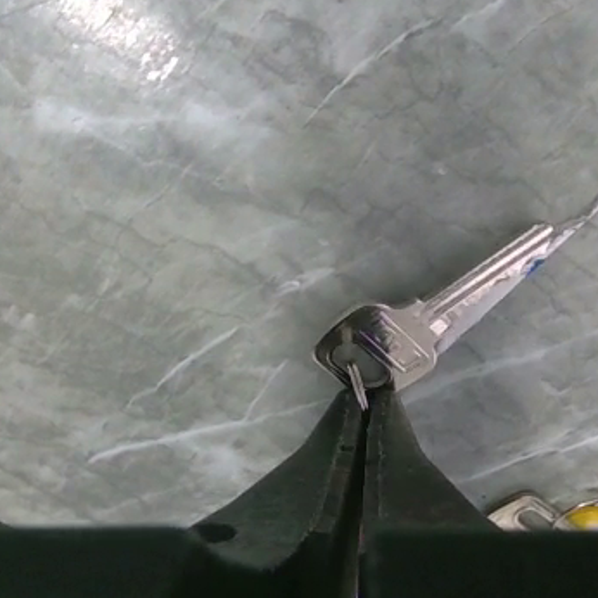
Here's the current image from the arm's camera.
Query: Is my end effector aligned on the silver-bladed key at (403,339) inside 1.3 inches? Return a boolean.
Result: True
